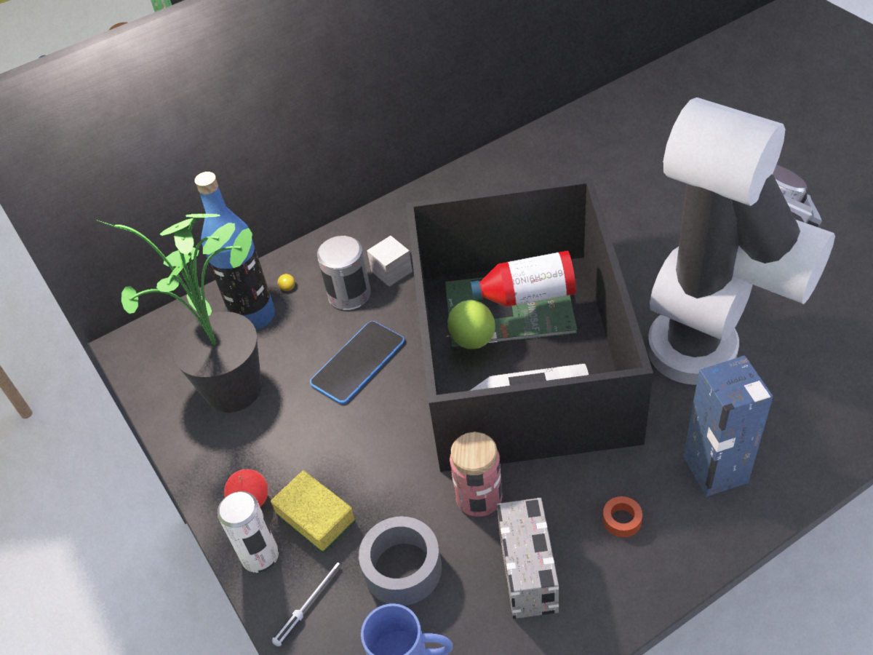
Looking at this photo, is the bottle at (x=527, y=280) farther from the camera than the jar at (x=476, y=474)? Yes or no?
yes

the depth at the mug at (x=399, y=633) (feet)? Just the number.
4.1

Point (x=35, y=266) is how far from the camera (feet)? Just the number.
8.9

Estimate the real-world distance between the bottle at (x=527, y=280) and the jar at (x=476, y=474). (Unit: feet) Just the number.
1.1

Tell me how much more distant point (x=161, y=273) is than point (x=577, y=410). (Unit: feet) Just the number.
1.1

